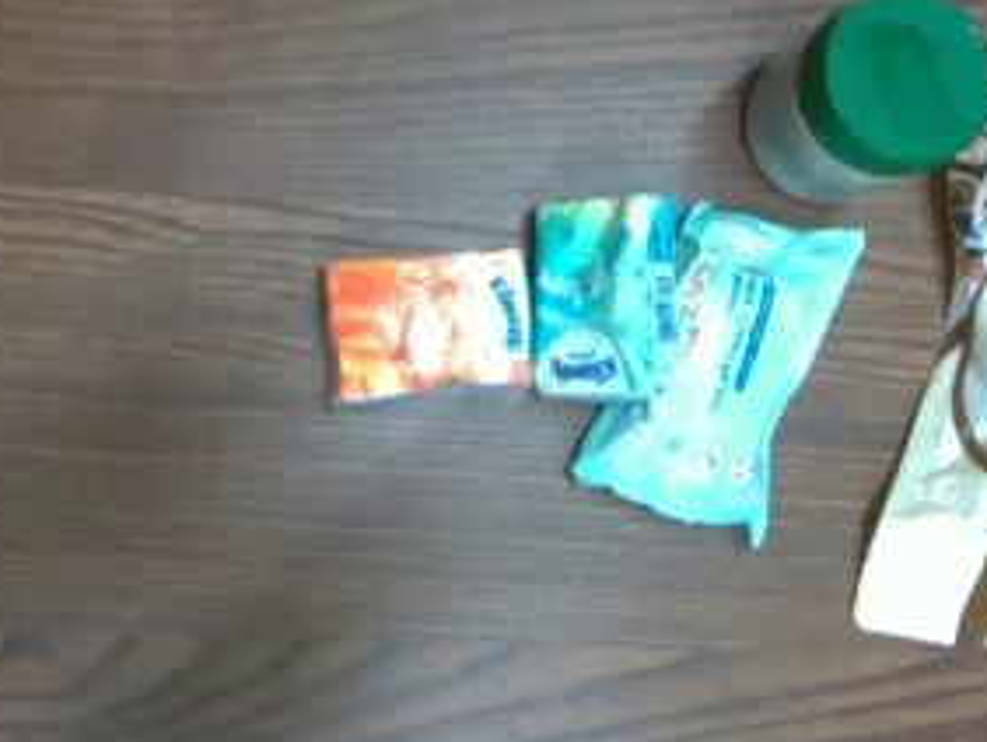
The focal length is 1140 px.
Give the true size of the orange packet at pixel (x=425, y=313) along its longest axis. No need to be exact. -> The real-world length of the orange packet at pixel (x=425, y=313) comes to approximately 7 centimeters.
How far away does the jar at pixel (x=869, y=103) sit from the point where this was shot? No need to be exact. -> The jar at pixel (x=869, y=103) is at a depth of 40 centimeters.
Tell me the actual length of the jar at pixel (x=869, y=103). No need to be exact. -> The longest visible dimension of the jar at pixel (x=869, y=103) is 10 centimeters.
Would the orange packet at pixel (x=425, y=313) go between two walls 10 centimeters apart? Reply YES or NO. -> YES
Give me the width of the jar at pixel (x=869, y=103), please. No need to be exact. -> The span of the jar at pixel (x=869, y=103) from edge to edge is 6 centimeters.
